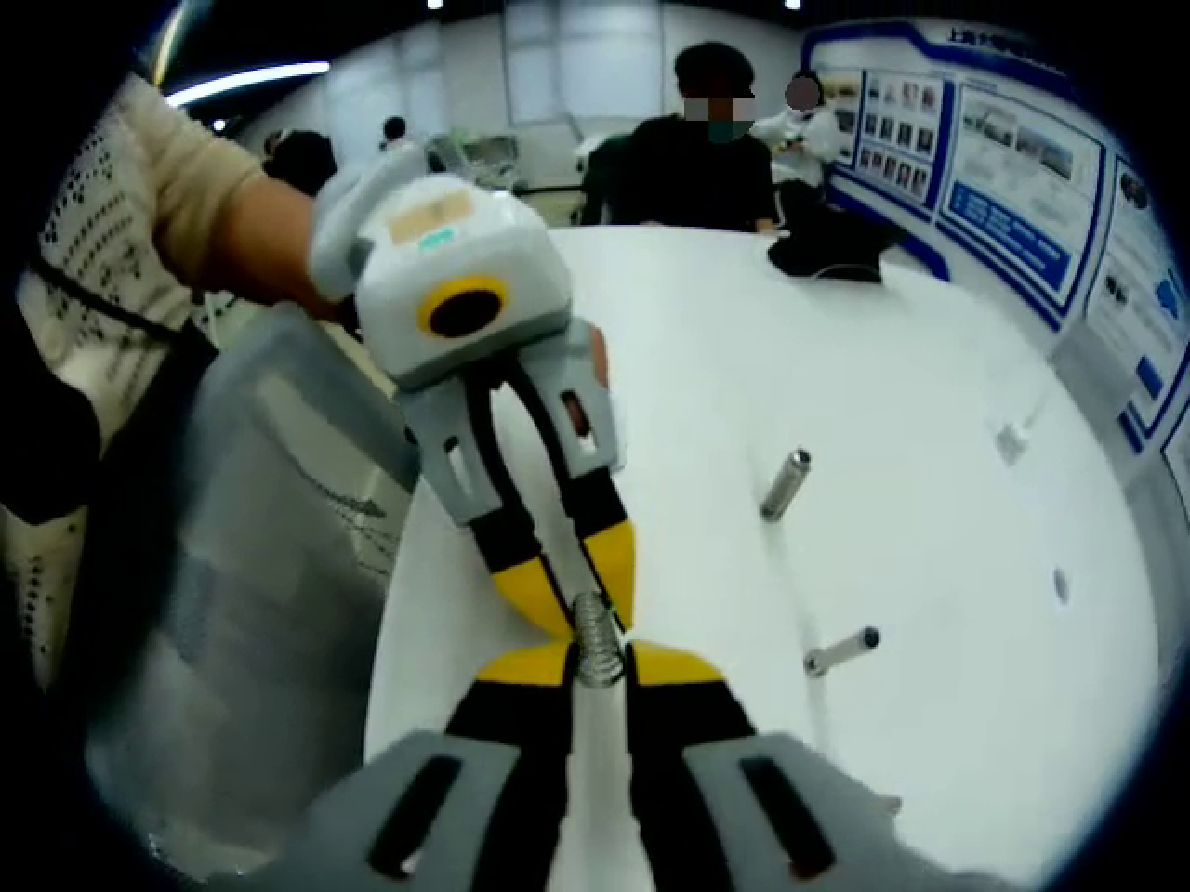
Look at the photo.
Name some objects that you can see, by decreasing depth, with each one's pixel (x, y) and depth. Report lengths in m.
metal cylinder: [794, 469]; 0.194 m
metal cylinder: [817, 662]; 0.167 m
white plastic object: [436, 233]; 0.086 m

